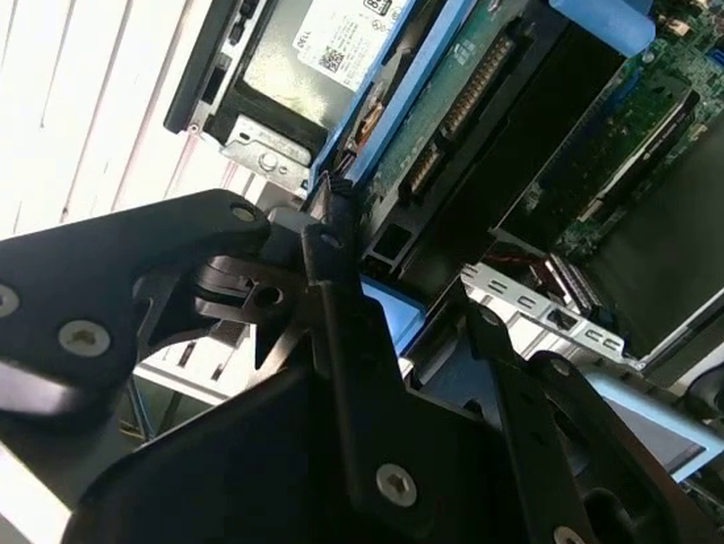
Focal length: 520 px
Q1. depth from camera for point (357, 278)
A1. 4.4 inches

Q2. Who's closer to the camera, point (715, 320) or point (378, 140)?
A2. point (378, 140)

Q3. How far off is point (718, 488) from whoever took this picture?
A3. 74.7 inches

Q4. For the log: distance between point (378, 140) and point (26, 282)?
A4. 4.1 inches

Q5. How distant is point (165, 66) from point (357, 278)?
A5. 14.9 inches

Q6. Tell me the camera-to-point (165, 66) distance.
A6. 16.2 inches

